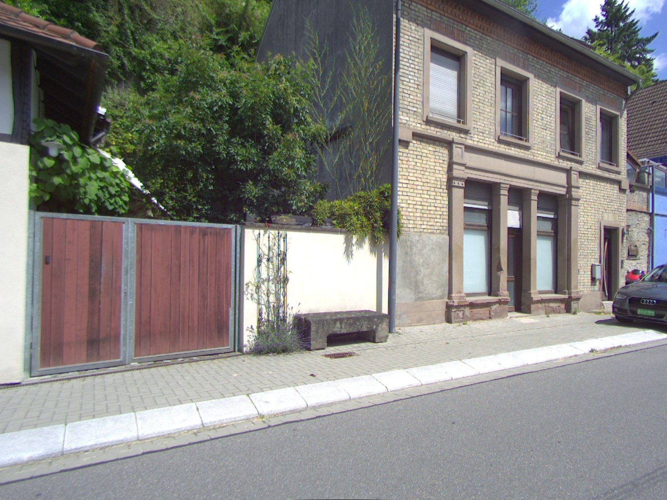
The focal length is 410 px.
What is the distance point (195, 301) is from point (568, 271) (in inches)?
397

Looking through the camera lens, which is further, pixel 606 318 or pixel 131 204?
pixel 131 204

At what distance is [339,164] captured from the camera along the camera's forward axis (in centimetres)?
947

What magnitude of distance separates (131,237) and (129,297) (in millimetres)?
779

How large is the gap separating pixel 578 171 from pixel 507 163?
3218 millimetres

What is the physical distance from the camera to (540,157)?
10.7m

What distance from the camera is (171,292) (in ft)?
19.4

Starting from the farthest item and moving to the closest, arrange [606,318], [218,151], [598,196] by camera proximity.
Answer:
[598,196] > [606,318] > [218,151]

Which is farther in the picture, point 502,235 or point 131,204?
point 131,204

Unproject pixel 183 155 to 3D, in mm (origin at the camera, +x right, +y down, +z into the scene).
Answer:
(-2667, -1614, 7393)

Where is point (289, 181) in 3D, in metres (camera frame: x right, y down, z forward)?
(-0.83, -1.26, 7.87)

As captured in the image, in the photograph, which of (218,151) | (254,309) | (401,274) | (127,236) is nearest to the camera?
(127,236)

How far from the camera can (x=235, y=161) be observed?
24.1 ft

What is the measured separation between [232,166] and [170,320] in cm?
296

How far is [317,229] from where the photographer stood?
7.15m

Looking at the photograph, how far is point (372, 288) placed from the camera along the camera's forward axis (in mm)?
7860

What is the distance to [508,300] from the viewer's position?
433 inches

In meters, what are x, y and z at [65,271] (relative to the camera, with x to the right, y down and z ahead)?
(-3.32, 0.25, 5.19)

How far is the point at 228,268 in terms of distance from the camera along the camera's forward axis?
6.36 meters

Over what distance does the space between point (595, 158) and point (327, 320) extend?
1072cm

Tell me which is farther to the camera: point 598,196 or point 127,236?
point 598,196

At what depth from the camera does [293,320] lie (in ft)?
21.9

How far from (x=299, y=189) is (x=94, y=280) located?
370 centimetres
